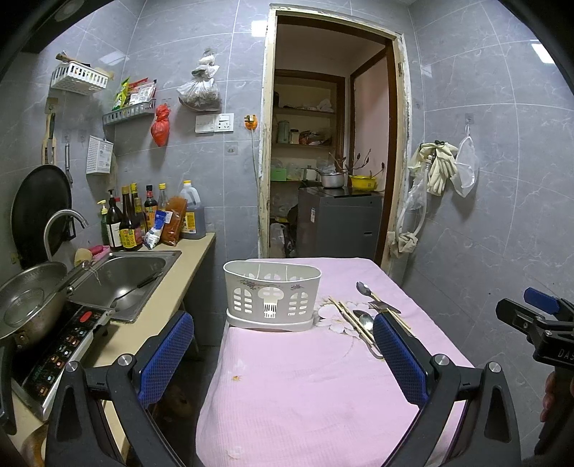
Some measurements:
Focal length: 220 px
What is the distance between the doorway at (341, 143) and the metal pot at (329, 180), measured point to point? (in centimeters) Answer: 69.4
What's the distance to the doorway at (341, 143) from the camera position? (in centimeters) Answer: 202.1
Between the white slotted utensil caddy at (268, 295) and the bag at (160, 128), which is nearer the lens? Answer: white slotted utensil caddy
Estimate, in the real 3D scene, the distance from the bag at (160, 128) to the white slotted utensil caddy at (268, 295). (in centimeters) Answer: 83.5
